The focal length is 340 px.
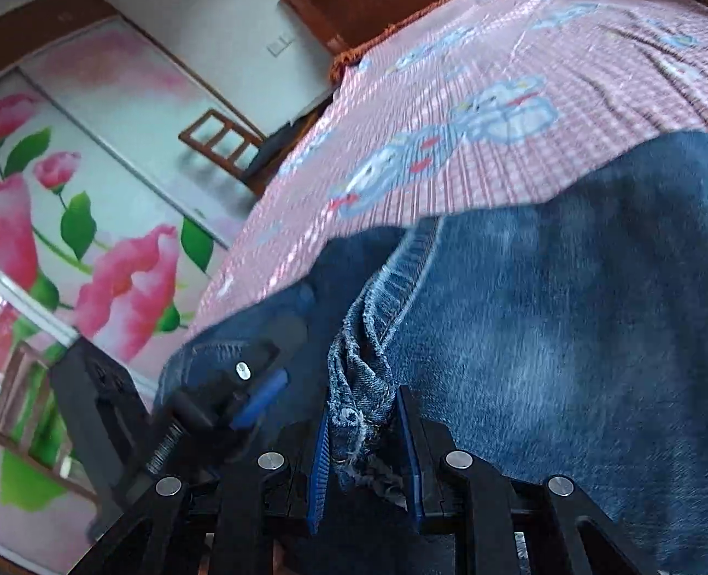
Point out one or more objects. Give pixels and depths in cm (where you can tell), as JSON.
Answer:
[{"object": "flowered wardrobe door", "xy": [36, 211]}, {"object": "pants", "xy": [583, 343], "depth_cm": 10.4}]

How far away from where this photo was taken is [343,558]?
0.122 m

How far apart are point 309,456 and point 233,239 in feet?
5.764

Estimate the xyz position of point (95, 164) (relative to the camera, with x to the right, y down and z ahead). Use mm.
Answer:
(-1212, -605, 1165)

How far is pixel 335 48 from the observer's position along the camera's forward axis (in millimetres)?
1479

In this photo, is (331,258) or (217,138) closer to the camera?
(331,258)

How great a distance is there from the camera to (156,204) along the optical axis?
54.85 inches

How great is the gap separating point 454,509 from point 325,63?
2.163 metres

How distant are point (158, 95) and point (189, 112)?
0.808ft

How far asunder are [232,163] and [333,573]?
1.628 m

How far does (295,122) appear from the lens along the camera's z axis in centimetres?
144.5

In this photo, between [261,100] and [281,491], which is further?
[261,100]

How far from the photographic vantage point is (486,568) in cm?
3.8

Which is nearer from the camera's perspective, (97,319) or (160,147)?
(97,319)

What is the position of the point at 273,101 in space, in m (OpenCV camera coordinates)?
(-0.534, -1.227, 1.932)

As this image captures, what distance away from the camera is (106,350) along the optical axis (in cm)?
106.0

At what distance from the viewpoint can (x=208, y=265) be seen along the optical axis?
1.542 metres

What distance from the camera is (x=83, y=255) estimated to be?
1065 mm
